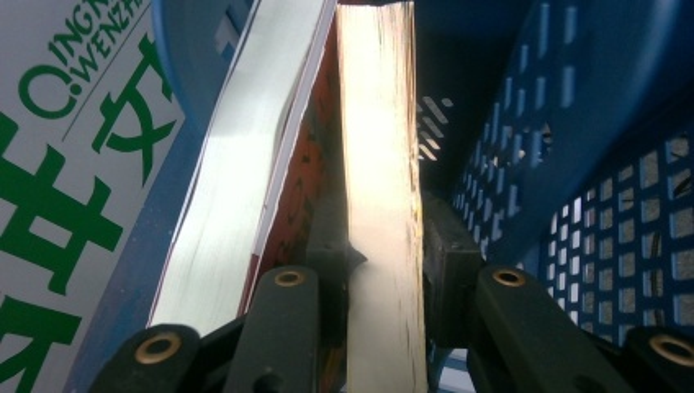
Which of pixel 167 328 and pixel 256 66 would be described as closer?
pixel 167 328

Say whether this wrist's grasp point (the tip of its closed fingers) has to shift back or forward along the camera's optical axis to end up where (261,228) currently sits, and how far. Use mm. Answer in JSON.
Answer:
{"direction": "back", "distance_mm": 37}

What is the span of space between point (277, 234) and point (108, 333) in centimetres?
11.3

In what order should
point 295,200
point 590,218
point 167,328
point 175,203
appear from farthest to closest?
point 590,218 → point 175,203 → point 295,200 → point 167,328

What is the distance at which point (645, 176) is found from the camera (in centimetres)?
17.6

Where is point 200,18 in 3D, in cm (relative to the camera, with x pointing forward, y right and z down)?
(7.6, -3.1, -3.8)

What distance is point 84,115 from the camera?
4.47 inches

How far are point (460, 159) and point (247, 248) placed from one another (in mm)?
216

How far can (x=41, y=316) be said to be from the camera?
112mm

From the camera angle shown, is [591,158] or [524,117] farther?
[524,117]

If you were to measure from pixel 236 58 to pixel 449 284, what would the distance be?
75mm

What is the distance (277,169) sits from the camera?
0.080 metres

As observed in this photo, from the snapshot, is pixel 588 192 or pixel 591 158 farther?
pixel 588 192

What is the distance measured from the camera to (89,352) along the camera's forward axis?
13.0 cm

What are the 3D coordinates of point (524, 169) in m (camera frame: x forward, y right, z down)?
(0.104, 0.052, -0.008)

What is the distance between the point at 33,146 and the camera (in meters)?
0.102

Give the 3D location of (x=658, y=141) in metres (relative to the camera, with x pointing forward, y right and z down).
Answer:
(0.171, 0.151, -0.027)

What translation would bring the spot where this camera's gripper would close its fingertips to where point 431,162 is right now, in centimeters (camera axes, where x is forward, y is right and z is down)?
(16.8, 5.8, -3.3)

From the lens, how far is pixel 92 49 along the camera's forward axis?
0.111 metres

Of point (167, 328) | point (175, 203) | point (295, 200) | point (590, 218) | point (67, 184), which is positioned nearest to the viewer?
point (167, 328)

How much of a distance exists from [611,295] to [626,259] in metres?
0.022

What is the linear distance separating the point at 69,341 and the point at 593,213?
0.272 meters

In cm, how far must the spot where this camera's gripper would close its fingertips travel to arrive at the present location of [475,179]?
9.6

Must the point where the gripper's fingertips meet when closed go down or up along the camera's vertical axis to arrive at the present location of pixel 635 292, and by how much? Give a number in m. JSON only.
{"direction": "down", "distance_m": 0.039}

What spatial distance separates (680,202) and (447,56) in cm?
11.9

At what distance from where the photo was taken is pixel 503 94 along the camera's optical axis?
14.9cm

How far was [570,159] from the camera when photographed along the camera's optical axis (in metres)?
0.073
